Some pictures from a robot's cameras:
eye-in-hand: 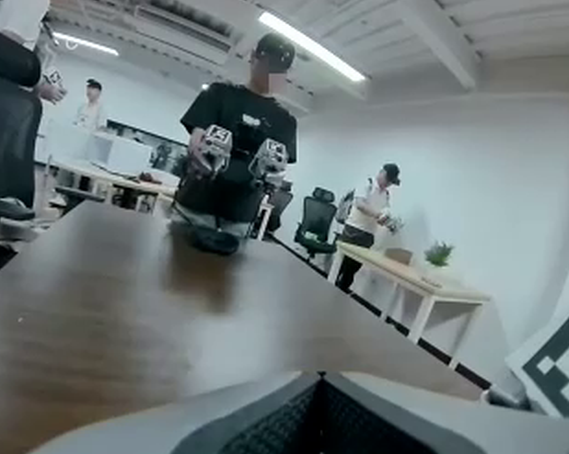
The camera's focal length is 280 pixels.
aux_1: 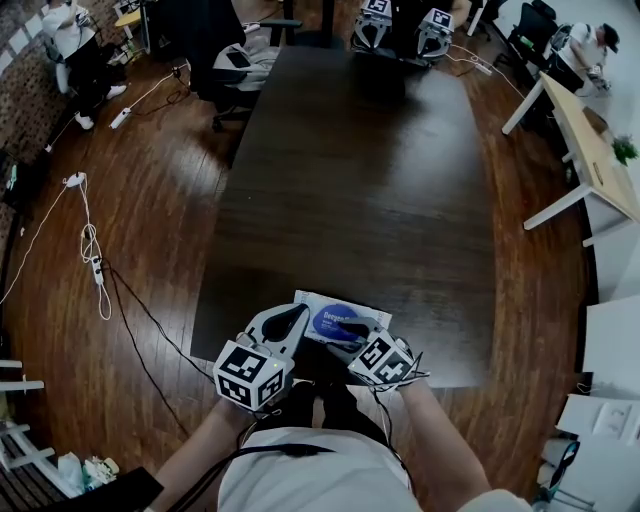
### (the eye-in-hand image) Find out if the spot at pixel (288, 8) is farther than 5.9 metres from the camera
No.

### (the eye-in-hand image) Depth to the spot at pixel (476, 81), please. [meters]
Somewhere near 2.20 metres.

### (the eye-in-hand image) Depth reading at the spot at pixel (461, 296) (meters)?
1.56 metres, roughly.

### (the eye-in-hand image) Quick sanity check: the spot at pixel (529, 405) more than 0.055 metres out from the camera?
Yes.

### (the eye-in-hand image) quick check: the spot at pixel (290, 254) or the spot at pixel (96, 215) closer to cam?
the spot at pixel (96, 215)

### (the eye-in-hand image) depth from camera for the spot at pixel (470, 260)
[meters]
2.10 metres or so.

